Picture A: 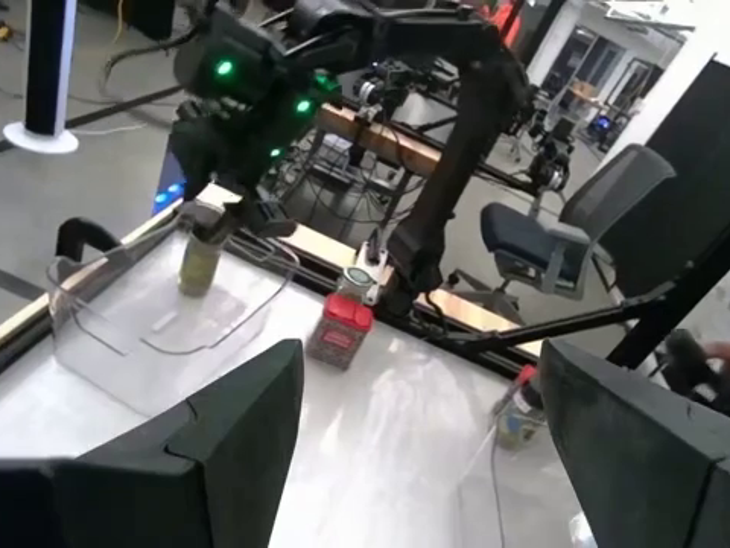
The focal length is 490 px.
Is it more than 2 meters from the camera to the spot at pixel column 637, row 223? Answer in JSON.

{"result": true}

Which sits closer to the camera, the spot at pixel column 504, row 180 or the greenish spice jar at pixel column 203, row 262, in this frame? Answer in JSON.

{"result": "greenish spice jar at pixel column 203, row 262"}

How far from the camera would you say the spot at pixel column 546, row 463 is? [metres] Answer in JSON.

{"result_m": 0.68}

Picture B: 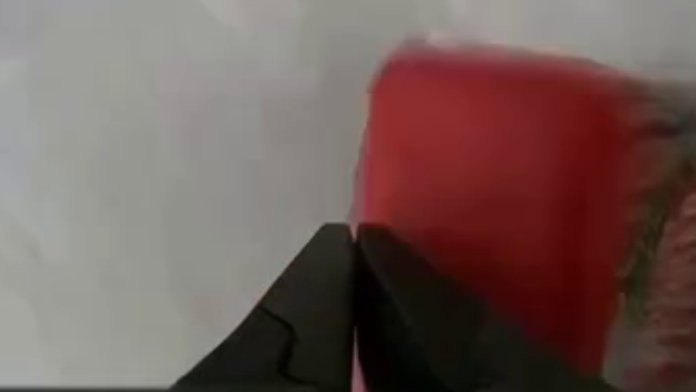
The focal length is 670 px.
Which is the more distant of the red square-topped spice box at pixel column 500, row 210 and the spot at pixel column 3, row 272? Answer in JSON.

{"result": "spot at pixel column 3, row 272"}

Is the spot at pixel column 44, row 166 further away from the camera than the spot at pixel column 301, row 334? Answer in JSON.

{"result": true}

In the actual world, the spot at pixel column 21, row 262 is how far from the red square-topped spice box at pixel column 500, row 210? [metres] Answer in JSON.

{"result_m": 0.14}

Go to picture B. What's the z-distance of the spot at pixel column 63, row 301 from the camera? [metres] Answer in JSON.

{"result_m": 0.19}

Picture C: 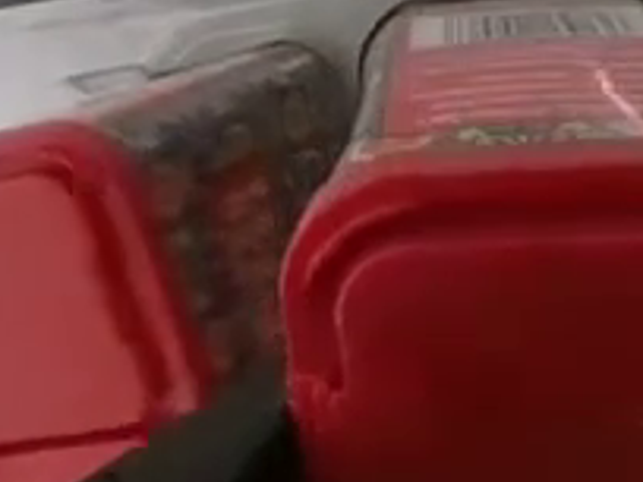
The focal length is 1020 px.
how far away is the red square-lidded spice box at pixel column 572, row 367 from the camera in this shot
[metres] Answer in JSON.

{"result_m": 0.08}

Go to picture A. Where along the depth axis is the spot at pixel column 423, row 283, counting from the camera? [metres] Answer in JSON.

{"result_m": 0.74}

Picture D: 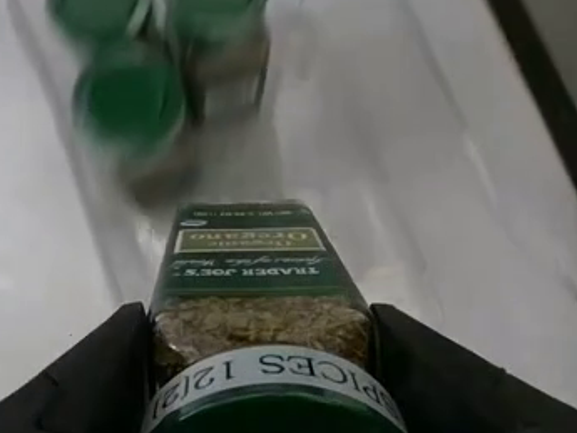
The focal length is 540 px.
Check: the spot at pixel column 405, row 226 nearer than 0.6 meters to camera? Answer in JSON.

{"result": true}

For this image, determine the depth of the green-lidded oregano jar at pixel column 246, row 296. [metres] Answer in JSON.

{"result_m": 0.09}

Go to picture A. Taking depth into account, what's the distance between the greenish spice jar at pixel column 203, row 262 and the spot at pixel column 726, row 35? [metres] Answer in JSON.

{"result_m": 4.73}

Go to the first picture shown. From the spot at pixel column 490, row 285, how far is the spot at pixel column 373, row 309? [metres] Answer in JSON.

{"result_m": 2.13}

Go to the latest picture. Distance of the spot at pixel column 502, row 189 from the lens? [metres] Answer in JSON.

{"result_m": 0.34}

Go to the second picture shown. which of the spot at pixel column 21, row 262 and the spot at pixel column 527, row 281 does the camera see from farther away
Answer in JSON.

{"result": "spot at pixel column 21, row 262"}

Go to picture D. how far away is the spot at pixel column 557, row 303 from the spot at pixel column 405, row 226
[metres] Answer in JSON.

{"result_m": 0.10}

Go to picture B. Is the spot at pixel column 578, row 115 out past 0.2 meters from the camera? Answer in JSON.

{"result": false}

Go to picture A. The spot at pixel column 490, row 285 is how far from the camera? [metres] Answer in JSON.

{"result_m": 2.81}

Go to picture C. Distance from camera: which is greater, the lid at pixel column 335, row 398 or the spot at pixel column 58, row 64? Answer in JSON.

{"result": "spot at pixel column 58, row 64"}

